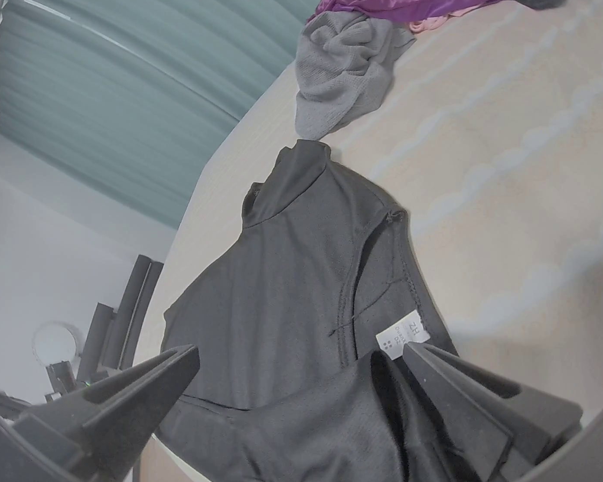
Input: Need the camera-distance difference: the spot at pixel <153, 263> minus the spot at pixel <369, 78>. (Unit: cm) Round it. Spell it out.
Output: One hundred ninety-four centimetres
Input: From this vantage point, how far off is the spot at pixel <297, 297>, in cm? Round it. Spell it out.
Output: Twenty-one centimetres
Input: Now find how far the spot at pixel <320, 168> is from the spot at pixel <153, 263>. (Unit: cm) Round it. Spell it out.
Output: Two hundred fifty-three centimetres
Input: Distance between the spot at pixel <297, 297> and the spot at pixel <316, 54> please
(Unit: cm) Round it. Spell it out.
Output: Thirty centimetres
